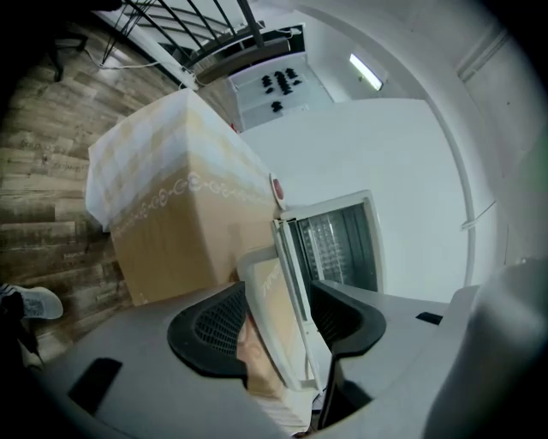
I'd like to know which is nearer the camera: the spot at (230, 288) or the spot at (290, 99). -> The spot at (230, 288)
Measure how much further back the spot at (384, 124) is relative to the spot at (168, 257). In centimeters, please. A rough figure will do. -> ~44 centimetres
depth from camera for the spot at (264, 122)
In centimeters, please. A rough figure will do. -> ~246 centimetres
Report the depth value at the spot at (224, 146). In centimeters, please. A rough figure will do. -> ~18 centimetres
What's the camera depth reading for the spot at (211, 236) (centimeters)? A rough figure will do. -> ~12 centimetres
